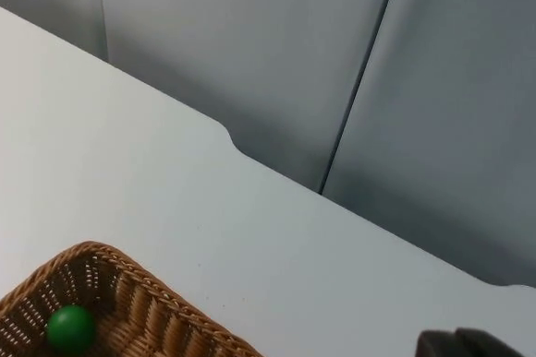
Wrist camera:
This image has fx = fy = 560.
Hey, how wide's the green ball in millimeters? 42 mm
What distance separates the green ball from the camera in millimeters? 506 mm
